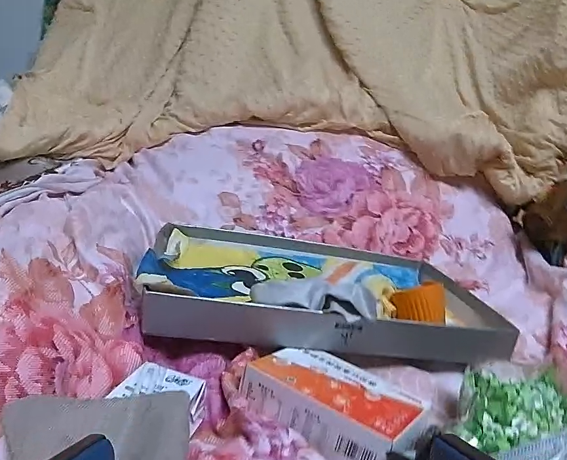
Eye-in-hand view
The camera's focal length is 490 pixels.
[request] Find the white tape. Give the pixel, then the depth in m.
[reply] Not in the image
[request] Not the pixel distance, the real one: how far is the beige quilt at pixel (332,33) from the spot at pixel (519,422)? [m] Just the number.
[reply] 0.821
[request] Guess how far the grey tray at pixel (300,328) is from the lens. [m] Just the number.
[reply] 0.393
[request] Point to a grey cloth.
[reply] (130,446)
